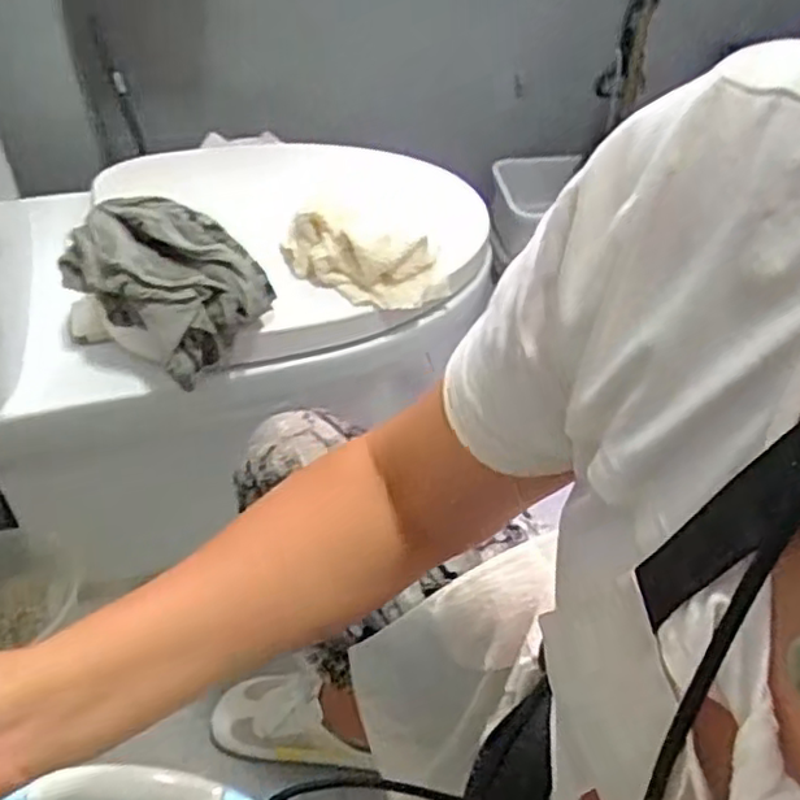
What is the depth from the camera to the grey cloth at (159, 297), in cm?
81.0
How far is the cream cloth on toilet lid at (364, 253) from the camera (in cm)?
84.8
